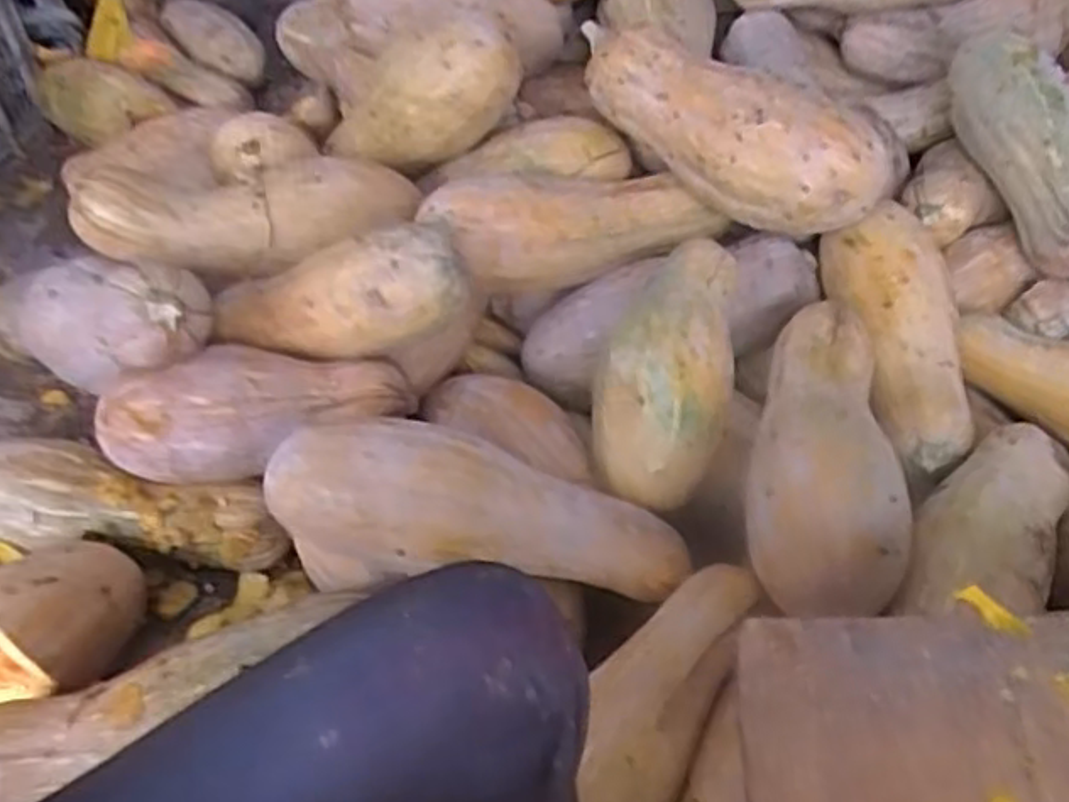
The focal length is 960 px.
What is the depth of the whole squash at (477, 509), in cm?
80.3
